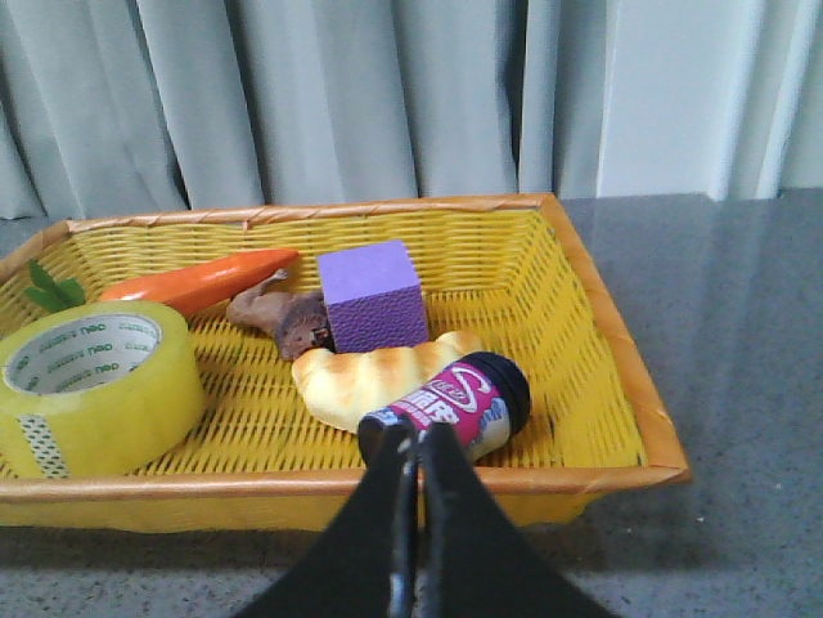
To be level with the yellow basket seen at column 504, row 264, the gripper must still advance 353 mm.
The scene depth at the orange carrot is 450 mm.
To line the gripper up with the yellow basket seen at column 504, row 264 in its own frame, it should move 71 mm right and 74 mm down.
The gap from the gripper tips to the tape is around 266 mm.
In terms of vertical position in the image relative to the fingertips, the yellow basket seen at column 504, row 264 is further up.
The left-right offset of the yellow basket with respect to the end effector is 71 mm right.
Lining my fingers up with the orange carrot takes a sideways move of 155 mm left.
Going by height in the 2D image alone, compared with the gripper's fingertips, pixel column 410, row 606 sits lower.
